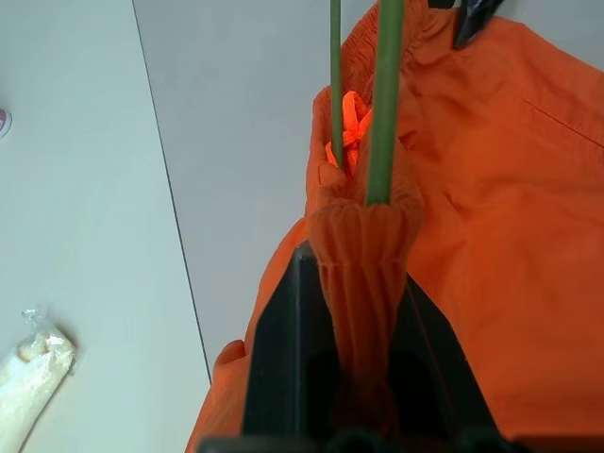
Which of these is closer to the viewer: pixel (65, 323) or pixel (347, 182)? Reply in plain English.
In the depth comparison of pixel (65, 323) and pixel (347, 182), the closer one is pixel (347, 182).
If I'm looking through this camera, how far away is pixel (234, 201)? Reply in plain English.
Relative to the camera, pixel (234, 201) sits at a depth of 31 cm.
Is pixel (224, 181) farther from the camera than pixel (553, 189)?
yes
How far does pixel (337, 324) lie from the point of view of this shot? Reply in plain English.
The estimated depth of pixel (337, 324) from the camera is 6 cm.
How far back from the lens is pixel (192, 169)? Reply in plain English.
The estimated depth of pixel (192, 169) from the camera is 34 cm.
